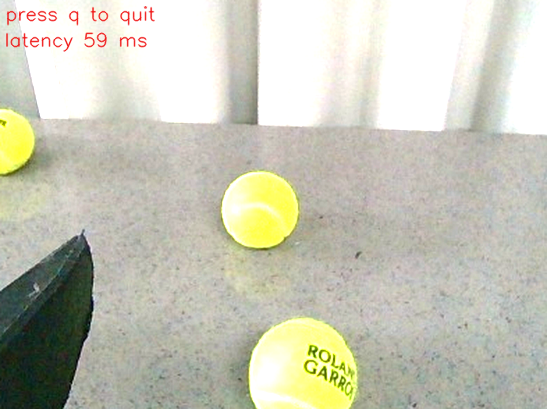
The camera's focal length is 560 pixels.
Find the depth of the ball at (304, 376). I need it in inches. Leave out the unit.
13.1
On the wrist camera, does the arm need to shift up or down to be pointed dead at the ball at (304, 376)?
down
